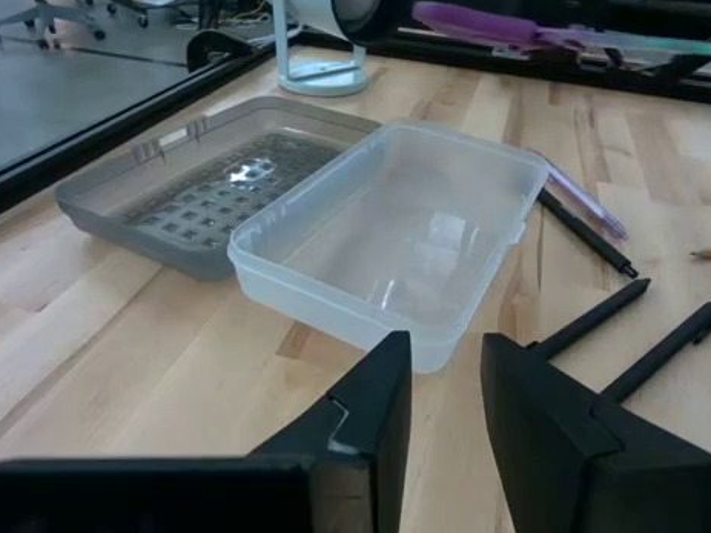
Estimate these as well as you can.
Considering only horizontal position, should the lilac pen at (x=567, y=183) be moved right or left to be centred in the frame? left
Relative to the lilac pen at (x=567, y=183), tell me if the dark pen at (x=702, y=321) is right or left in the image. right
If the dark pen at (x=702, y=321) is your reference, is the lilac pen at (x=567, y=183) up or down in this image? up
